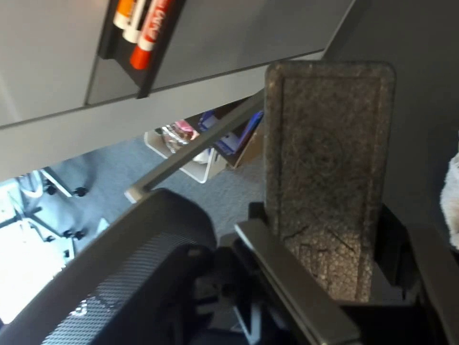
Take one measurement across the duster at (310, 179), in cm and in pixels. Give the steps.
Physical size ≈ 4.9 cm
Opposite edges: (266, 177), (383, 183)
Apparent size = √((383 - 266)² + (183 - 177)²) = 117 px
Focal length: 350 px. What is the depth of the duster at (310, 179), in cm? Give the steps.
Distance from the camera = focal length · physical size / apparent size = 350 · 4.9 / 117 = 14.7 cm
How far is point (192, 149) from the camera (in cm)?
31.8
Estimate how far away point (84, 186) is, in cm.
230.4
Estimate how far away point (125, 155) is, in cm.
191.5
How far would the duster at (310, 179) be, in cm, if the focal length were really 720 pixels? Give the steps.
Distance from the camera = focal length · physical size / apparent size = 720 · 4.9 / 117 = 30.2 cm
